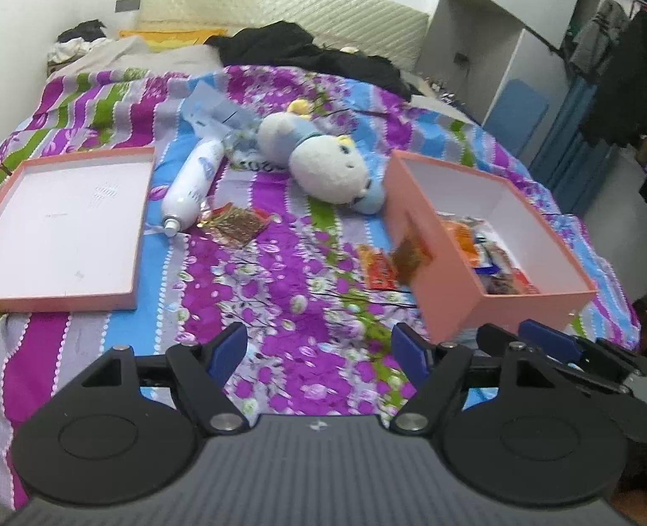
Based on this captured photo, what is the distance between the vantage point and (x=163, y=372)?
86mm

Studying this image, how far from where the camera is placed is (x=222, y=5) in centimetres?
129.0

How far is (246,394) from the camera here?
0.285 metres

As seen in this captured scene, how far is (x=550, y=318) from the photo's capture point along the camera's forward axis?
1.267 feet

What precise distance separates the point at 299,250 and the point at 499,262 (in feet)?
1.041

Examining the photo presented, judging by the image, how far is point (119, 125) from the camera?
560 millimetres

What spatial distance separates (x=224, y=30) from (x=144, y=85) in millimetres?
1217

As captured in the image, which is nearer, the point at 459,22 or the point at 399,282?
the point at 399,282

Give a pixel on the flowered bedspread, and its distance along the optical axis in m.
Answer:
(279,294), 0.369 m

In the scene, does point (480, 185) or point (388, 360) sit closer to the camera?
point (388, 360)

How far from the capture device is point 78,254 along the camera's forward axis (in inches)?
13.14

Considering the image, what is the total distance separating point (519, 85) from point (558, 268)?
5.473 ft

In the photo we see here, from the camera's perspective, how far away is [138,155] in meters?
0.495

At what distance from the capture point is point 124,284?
329mm

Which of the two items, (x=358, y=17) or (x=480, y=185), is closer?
(x=480, y=185)

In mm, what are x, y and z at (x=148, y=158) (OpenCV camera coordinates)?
(-331, -195, 503)

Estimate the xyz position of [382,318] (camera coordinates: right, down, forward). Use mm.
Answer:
(75, 71, 397)

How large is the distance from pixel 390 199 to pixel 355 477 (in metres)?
0.518
